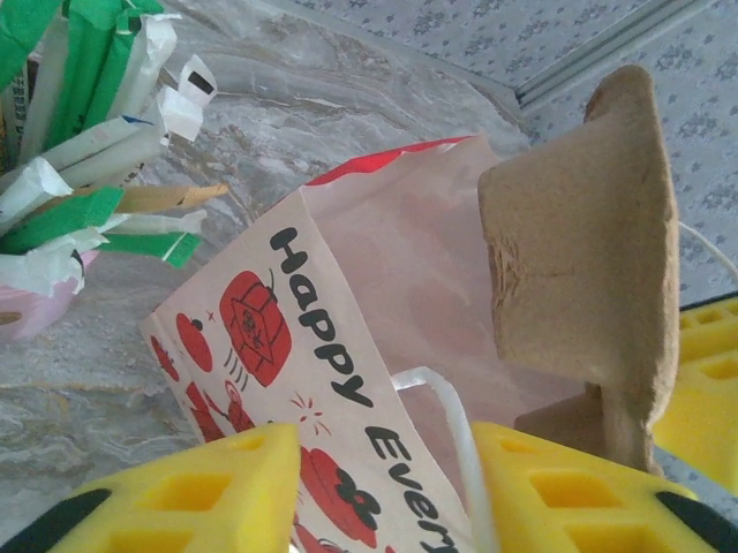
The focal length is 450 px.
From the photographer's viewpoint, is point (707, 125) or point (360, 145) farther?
point (707, 125)

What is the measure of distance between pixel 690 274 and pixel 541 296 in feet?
2.360

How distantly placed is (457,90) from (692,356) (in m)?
0.634

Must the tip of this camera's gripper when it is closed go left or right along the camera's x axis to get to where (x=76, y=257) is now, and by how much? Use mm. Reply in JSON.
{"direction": "left", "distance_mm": 91}

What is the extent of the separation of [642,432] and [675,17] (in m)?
0.811

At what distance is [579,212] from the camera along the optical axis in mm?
117

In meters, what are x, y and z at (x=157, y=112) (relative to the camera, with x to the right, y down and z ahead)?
(-0.080, -0.061, 0.165)

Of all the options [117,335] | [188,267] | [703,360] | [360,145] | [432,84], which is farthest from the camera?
[432,84]

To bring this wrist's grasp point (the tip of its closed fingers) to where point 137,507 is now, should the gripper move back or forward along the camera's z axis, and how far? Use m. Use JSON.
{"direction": "back", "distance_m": 0.033}

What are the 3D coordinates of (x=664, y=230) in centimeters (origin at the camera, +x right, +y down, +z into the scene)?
(6.4, -1.0, 9.9)

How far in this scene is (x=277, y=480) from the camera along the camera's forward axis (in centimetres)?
7.6

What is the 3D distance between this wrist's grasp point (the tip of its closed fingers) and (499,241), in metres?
0.072

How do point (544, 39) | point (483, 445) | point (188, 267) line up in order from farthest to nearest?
point (544, 39) → point (188, 267) → point (483, 445)

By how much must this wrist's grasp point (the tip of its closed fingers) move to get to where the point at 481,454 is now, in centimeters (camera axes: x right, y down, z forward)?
(1.7, -0.4, -1.5)

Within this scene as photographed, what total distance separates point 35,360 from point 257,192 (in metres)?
0.224

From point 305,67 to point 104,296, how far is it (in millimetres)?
337

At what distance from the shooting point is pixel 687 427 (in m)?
0.136

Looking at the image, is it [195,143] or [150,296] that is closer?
[150,296]

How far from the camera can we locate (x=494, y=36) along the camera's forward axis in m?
0.701

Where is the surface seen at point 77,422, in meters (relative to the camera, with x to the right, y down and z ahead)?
(-0.201, 0.098, 0.302)

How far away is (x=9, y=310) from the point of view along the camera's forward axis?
0.213m

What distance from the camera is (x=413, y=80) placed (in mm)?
639

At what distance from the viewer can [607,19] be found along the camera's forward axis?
713 mm

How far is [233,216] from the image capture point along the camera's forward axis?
41.3cm

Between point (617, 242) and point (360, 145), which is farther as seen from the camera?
point (360, 145)

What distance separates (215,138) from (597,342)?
39.3cm

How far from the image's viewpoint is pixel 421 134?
0.618 m
